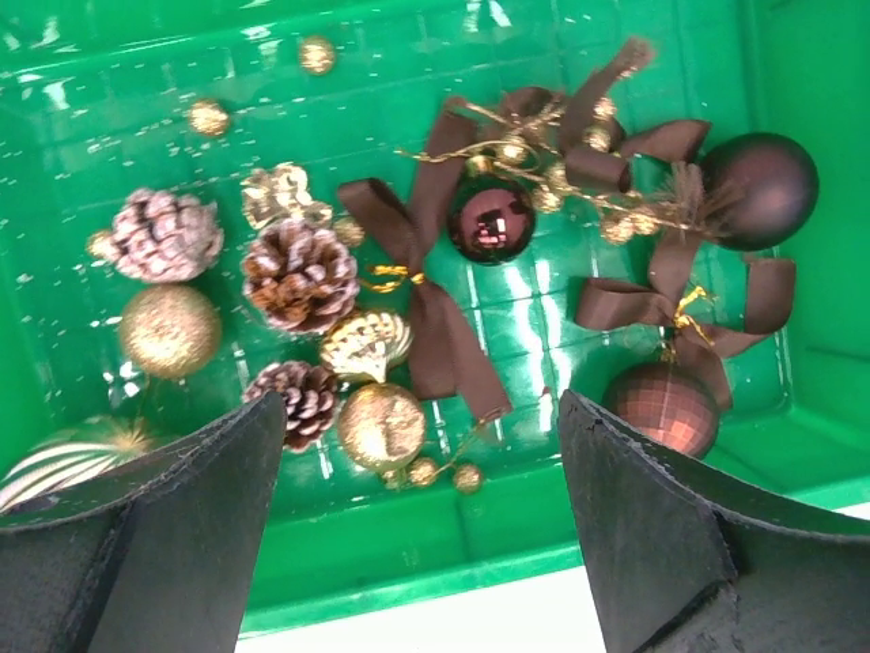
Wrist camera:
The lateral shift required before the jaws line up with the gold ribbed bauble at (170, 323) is 4 inches left.
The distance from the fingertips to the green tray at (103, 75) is 8 inches.
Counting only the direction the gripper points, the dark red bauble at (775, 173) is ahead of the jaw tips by 4 inches.
